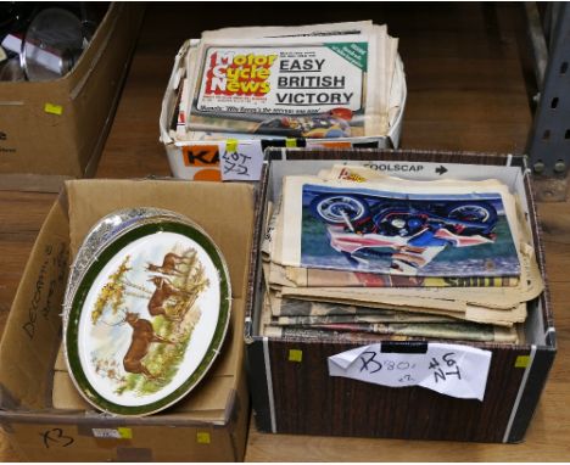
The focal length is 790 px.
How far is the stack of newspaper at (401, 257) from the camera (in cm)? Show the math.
Edges: (261, 248), (535, 257)
True size ≈ 34.1 cm
Size in pixels = √((535 − 261)² + (257 − 248)²) = 274 px
Depth = focal length × true size / size in pixels = 790 × 34.1 / 274 = 98.3 cm
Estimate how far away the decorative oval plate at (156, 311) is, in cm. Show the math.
Edges: (146, 207), (146, 416)
True size ≈ 28.0 cm
Size in pixels = 416 − 207 = 209 px
Depth = focal length × true size / size in pixels = 790 × 28.0 / 209 = 105.8 cm
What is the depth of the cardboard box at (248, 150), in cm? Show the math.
Edges: (160, 107), (401, 125)
True size ≈ 36.0 cm
Size in pixels = √((401 − 160)² + (125 − 107)²) = 242 px
Depth = focal length × true size / size in pixels = 790 × 36.0 / 242 = 117.5 cm
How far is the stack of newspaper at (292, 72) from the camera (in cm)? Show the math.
Edges: (183, 107), (402, 96)
True size ≈ 34.5 cm
Size in pixels = √((402 − 183)² + (107 − 96)²) = 219 px
Depth = focal length × true size / size in pixels = 790 × 34.5 / 219 = 124.5 cm
